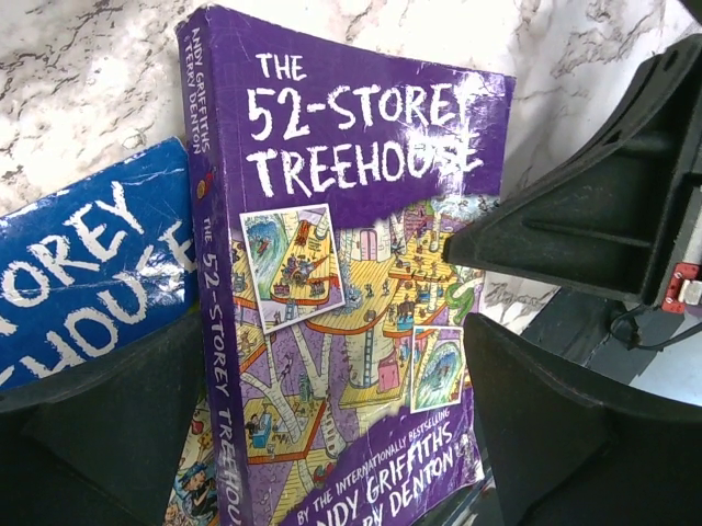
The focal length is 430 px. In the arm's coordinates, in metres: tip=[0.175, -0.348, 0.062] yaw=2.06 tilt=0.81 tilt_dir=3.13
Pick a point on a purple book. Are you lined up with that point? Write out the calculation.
Purple book: pixel (342, 158)
Spot straight below the gripper: (328, 318)
Error right in the image ≈ 0.010 m
Error up in the image ≈ 0.057 m
Image right, in the arm's axes = (cos(yaw), sin(yaw)) = (cos(2.06), sin(2.06)) = (-0.470, 0.883)
Image up, in the arm's axes = (-sin(yaw), cos(yaw)) = (-0.883, -0.470)
Move = error right × image right + error up × image up = 0.010 × (-0.470, 0.883) + 0.057 × (-0.883, -0.470) = (-0.055, -0.018) m
Target = tip + move = (0.175, -0.348) + (-0.055, -0.018) = (0.120, -0.366) m
Distance to move = √((-0.055)² + (-0.018)²) = 0.058 m
Lined up (within 0.02 m)? 0.058 ≥ 0.02, so no
